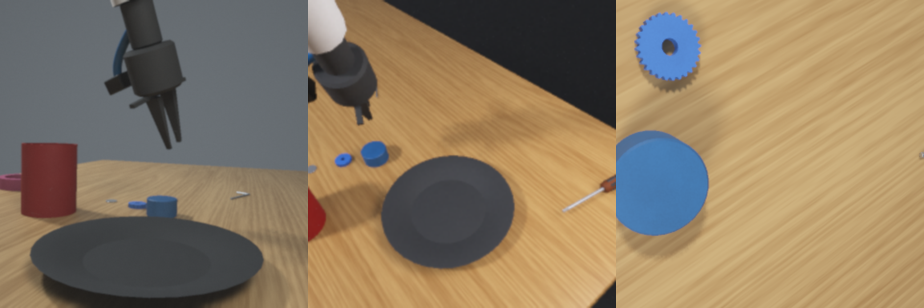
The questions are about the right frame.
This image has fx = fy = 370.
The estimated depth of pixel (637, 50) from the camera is 173 millimeters.
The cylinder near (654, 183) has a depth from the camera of 166 millimeters.
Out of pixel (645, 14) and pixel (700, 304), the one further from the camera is pixel (700, 304).
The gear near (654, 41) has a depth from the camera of 173 millimeters.
